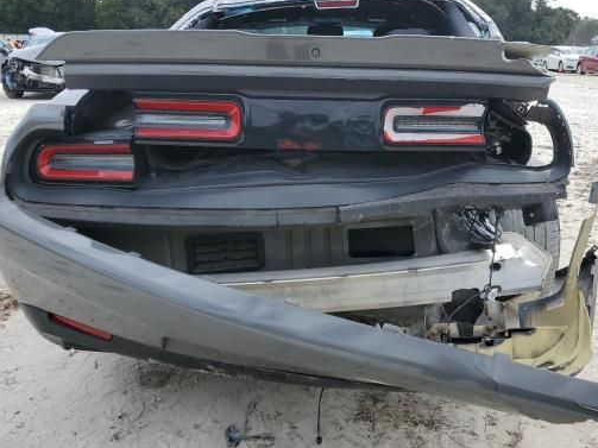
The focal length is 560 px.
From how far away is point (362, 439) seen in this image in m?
2.27

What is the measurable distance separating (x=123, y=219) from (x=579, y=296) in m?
1.61

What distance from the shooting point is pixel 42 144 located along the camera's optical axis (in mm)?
1925

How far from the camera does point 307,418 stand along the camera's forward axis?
7.92ft

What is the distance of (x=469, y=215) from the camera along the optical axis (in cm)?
208

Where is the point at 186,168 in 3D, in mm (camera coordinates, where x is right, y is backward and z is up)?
(-401, -1993, 200)

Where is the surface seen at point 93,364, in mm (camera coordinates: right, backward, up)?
(-1029, -2867, -701)

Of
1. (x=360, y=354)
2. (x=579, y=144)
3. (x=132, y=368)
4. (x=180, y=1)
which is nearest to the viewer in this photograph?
(x=360, y=354)

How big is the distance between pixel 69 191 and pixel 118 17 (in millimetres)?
47513

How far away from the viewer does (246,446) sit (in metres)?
2.27

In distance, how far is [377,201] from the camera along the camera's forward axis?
1813mm

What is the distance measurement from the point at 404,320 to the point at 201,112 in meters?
1.04

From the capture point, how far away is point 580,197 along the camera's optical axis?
5.20 m

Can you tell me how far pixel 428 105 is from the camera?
1.81 metres

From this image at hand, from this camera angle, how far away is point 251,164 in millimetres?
1936

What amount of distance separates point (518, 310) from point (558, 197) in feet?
1.48

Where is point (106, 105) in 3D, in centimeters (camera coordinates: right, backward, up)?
(-70, -204, 43)

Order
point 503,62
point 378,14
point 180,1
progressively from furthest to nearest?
point 180,1, point 378,14, point 503,62

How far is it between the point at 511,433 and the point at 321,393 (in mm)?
806

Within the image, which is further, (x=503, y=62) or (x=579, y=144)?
(x=579, y=144)

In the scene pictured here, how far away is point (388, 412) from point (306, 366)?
44.8 inches

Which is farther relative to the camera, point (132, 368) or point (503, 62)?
point (132, 368)

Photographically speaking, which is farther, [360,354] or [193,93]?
[193,93]
